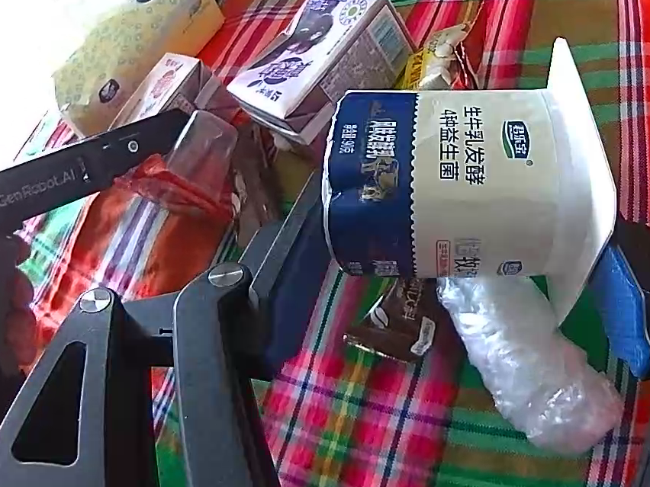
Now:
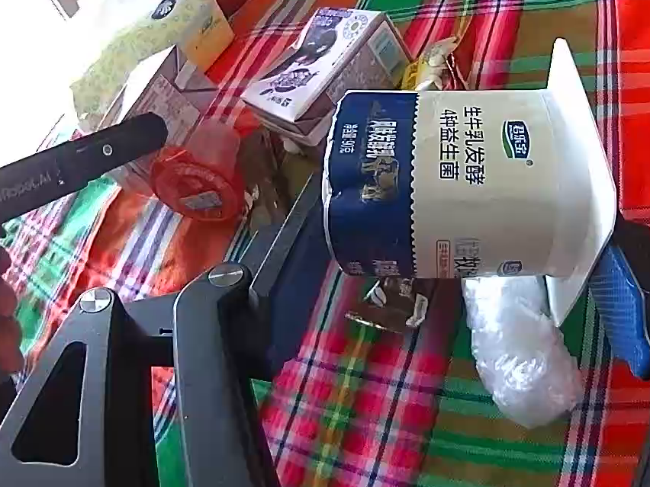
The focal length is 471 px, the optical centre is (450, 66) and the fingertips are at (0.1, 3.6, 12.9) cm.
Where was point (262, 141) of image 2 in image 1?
[251, 136]
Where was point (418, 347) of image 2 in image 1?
[423, 374]
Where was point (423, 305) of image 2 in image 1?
[429, 330]
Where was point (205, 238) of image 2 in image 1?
[191, 240]
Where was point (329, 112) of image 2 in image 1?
[324, 108]
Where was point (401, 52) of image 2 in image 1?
[404, 40]
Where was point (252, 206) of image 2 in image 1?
[240, 207]
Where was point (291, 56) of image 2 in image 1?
[283, 43]
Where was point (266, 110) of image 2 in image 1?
[253, 104]
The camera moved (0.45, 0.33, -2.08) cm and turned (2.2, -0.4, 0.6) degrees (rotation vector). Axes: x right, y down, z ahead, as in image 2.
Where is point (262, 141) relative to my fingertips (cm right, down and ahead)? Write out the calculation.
Match in image 1: (251, 136)
Lens distortion: large, but it mostly cancels out here
With the camera's turn undone = (251, 136) rotated by (-2.2, 0.4, -0.6) degrees = (254, 156)
Disparity in y = 156 - 141 = 15 px
Pixels from centre = 156 - 66 = 90 px
Depth = (focal length * move down - pixels from centre * move ahead) / disparity = (471 * 0.33 - 90 * (-2.08)) / 15 = (155.43 - (-187.2)) / 15 = 342.63 / 15 = 22.8 cm
Right of the camera: about -9.7 cm
Down from the camera: about 3.9 cm
Offset = (right, down, depth) - fingertips = (-9.7, 3.9, 22.8) - (0.1, 3.6, 12.9) = (-9.8, 0.3, 9.9) cm
Between the fingers? no
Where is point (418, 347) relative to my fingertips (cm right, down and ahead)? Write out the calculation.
Match in image 1: (423, 374)
Lens distortion: too large to triangulate
Depth: about 13.9 cm
Right of the camera: about -1.1 cm
Down from the camera: about 9.5 cm
Offset = (right, down, depth) - fingertips = (-1.1, 9.5, 13.9) - (0.1, 3.6, 12.9) = (-1.2, 5.9, 1.0) cm
Between the fingers? no
